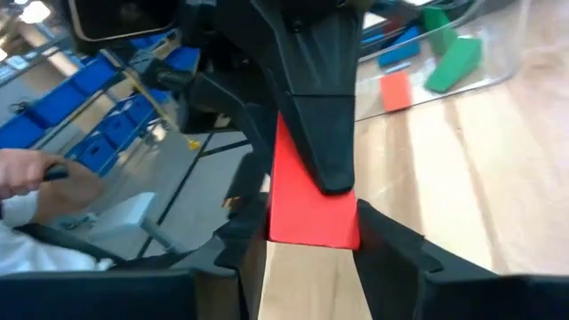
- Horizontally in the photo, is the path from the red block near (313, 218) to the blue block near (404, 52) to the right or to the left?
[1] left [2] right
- [2]
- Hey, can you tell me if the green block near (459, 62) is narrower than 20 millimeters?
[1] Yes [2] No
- [2]
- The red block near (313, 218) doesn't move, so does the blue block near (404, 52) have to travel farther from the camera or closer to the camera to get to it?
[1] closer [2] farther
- [1]
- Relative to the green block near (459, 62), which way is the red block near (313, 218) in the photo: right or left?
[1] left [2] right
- [1]
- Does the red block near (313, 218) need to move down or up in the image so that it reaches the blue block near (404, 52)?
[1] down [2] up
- [2]
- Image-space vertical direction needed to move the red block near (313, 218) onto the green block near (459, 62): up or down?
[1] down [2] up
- [2]
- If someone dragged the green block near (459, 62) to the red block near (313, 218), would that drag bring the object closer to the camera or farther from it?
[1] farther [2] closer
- [2]
